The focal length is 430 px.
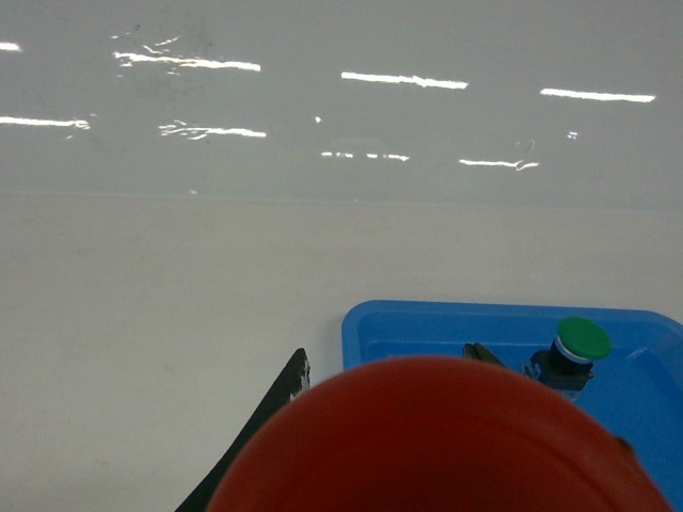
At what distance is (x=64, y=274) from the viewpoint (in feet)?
1.339

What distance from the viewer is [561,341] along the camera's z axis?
1.018 ft

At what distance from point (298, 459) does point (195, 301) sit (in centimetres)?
36.6

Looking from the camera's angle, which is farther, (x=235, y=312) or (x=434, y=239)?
(x=434, y=239)

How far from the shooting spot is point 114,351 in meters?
0.350

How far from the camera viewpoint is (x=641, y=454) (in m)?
0.330

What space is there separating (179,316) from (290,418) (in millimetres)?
348

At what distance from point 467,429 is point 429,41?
540mm

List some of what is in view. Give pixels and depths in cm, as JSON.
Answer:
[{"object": "white tabletop", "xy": [151, 320], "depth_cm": 37.8}]

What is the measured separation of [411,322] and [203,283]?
0.204m

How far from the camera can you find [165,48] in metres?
0.475

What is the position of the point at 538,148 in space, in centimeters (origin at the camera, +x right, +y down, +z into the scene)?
(25.3, -16.3, 58.5)

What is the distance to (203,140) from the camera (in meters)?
0.518

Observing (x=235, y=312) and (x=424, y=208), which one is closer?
(x=235, y=312)

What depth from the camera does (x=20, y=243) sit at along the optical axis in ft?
1.425

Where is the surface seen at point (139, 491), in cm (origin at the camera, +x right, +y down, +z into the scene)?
(-13.5, 14.2, 27.4)

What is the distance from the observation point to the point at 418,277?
46.3 centimetres
